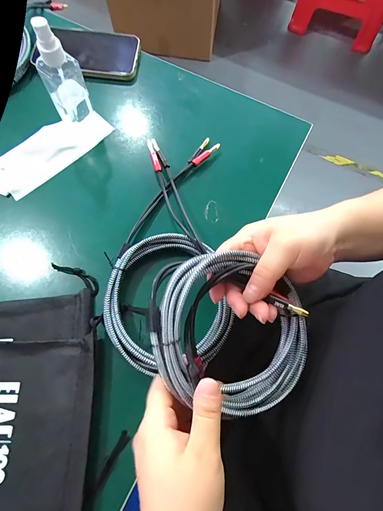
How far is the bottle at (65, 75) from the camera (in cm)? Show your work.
Edges: (32, 16), (83, 119)
Actual size ≈ 13.1 cm
Apparent size = √((83 − 32)² + (119 − 16)²) = 115 px
Focal length ≈ 290 px
Depth = focal length × actual size / apparent size = 290 × 13.1 / 115 = 33.0 cm
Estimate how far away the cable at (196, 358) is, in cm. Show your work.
Edges: (228, 251), (228, 418)
Actual size ≈ 14.8 cm
Apparent size = 418 − 251 = 167 px
Depth = focal length × actual size / apparent size = 290 × 14.8 / 167 = 25.7 cm
